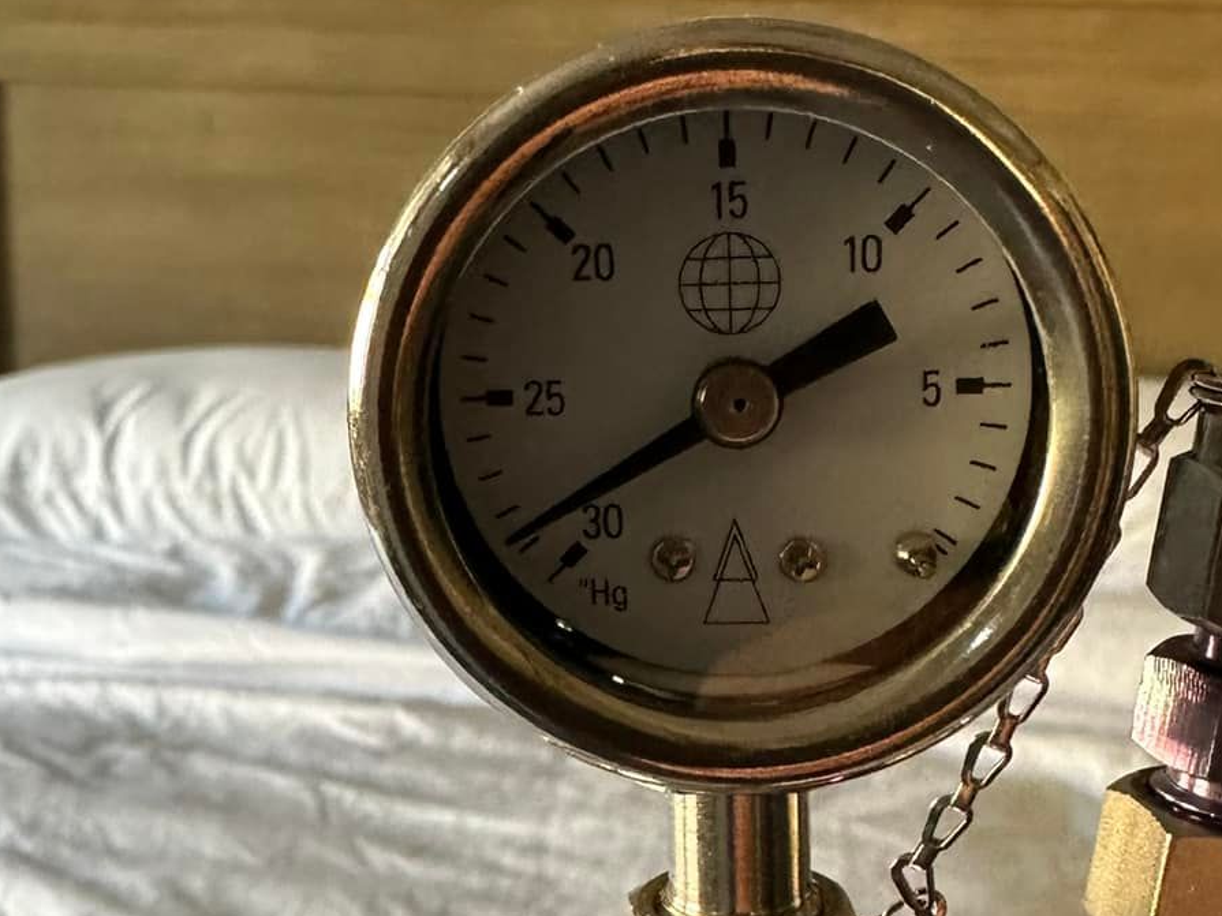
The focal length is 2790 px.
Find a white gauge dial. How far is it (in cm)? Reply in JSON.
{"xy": [744, 402], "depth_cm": 18.2}
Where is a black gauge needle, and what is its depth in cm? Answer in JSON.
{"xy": [694, 436], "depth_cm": 18.3}
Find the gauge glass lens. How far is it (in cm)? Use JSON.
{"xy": [739, 402], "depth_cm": 18.2}
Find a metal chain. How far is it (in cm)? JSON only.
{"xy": [1012, 711], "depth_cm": 20.9}
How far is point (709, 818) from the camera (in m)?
0.182
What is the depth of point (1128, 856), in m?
0.176
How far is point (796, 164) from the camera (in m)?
0.177
